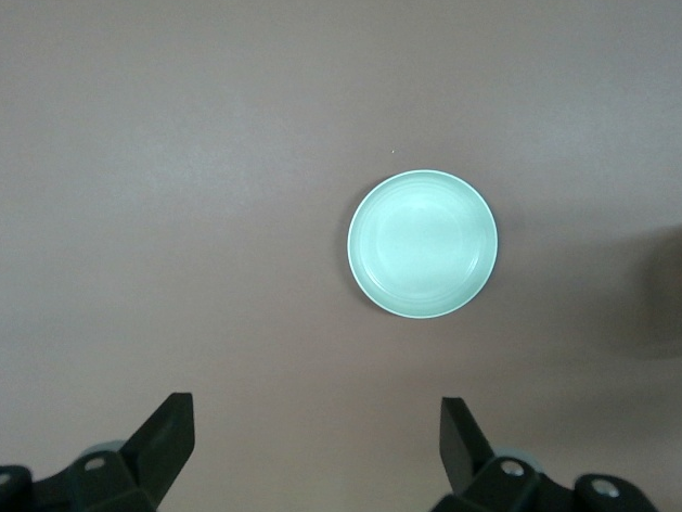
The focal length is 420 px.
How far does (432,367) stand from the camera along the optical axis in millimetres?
553

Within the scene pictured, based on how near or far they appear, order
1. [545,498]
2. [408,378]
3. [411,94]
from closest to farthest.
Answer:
[545,498], [411,94], [408,378]

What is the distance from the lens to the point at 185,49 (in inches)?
20.22

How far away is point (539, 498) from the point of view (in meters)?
0.093

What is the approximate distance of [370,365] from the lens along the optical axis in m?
0.557

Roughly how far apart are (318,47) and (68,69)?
1.022ft

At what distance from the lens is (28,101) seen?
0.533 m

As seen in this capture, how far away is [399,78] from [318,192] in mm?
169

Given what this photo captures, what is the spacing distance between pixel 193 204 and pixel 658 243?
1.922 feet

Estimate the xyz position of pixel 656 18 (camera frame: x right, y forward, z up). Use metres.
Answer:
(0.363, 0.486, 0.272)

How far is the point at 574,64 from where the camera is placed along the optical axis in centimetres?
49.7

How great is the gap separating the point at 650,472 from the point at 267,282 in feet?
1.886

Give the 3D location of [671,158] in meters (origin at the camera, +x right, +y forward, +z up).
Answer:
(0.398, 0.503, 0.117)

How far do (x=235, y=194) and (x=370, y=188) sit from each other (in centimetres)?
17.1

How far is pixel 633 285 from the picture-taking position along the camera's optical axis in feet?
1.732

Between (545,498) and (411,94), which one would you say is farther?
(411,94)

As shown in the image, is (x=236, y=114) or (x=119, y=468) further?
(x=236, y=114)

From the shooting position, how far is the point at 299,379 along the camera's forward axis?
56.5 cm

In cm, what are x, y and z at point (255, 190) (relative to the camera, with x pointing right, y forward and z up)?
(-10.8, 53.5, 8.3)

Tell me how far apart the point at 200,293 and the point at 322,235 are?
0.589 ft

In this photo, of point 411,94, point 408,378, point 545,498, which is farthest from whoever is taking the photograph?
point 408,378

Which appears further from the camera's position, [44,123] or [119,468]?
[44,123]

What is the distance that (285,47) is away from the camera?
0.509 m
